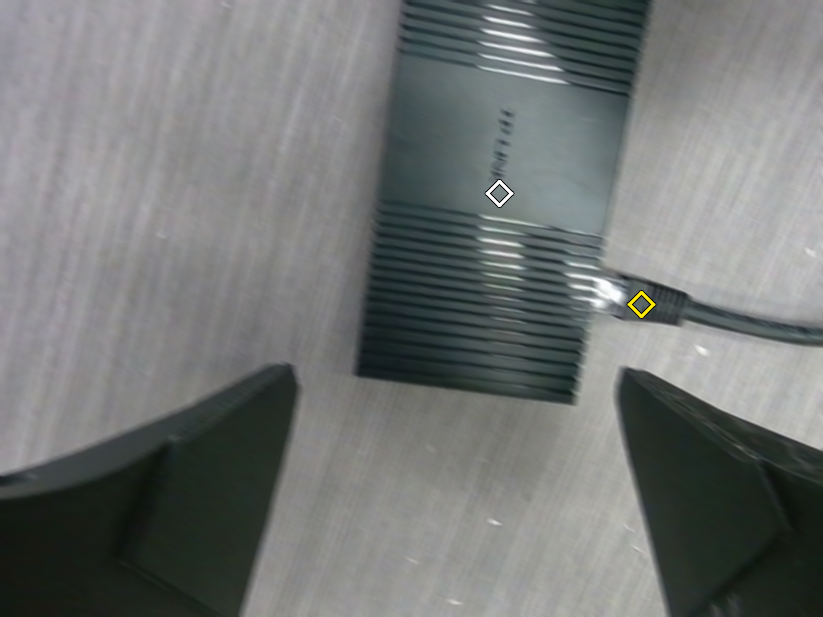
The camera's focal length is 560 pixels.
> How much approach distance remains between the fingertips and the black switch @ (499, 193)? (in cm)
Still 4.0 centimeters.
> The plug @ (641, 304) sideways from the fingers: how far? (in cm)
Roughly 5.7 centimeters right for the plug @ (641, 304).
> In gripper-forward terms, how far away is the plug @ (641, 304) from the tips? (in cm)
Estimated 2.9 centimeters.
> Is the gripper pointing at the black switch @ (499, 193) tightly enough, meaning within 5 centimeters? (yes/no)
Yes.
